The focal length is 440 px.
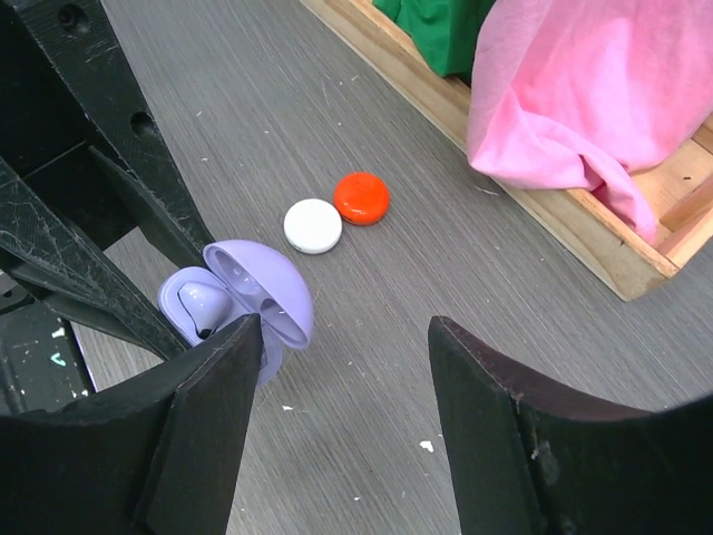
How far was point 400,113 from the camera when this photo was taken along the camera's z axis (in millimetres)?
452

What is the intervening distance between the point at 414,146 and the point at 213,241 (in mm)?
324

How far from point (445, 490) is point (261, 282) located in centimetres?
24.9

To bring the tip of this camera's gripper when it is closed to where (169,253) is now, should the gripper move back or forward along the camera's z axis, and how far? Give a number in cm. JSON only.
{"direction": "forward", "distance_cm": 2.6}

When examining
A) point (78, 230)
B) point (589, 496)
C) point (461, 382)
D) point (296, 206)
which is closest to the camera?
point (589, 496)

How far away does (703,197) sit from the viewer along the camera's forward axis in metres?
0.374

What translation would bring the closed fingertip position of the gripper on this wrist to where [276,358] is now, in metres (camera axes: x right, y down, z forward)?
(-0.024, 0.012, 0.003)

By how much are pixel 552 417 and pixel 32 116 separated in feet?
0.532

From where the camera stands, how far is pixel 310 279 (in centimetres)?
36.6

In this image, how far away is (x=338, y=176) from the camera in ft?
1.350

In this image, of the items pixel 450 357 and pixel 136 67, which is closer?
pixel 450 357

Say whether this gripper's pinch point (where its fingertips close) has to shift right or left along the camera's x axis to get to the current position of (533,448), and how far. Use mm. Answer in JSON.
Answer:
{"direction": "right", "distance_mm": 30}

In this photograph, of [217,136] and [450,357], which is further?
[217,136]

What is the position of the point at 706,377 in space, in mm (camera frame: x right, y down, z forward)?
(300, 88, 364)

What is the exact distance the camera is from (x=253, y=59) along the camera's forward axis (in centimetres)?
46.3

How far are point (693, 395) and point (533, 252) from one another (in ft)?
0.563

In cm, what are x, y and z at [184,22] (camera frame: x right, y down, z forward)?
(-18.3, -27.4, 47.6)

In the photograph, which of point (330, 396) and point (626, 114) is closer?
point (330, 396)

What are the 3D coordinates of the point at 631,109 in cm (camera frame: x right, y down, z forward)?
(25.3, -14.7, 39.1)

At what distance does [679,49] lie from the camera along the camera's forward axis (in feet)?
1.151

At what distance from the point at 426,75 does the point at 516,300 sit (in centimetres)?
22.8

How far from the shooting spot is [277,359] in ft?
0.502

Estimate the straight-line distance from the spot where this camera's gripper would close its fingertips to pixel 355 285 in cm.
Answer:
21.8

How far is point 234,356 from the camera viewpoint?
11.9cm

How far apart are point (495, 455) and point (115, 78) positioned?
5.69 inches

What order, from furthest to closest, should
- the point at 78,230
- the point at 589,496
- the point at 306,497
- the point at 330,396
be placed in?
the point at 330,396 > the point at 306,497 > the point at 78,230 > the point at 589,496

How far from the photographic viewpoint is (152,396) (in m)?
0.079
